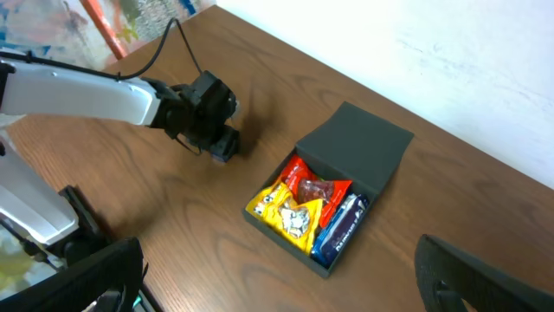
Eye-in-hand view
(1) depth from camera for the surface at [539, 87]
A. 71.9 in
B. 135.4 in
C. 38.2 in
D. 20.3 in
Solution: D
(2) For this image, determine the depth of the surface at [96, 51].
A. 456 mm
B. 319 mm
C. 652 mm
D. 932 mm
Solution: D
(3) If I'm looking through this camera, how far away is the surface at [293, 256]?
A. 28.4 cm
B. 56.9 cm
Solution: B
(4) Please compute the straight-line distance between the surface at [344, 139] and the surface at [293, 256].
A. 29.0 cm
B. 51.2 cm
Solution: A
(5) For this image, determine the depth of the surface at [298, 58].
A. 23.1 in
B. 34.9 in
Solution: B
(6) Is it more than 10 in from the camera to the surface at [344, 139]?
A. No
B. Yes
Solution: B
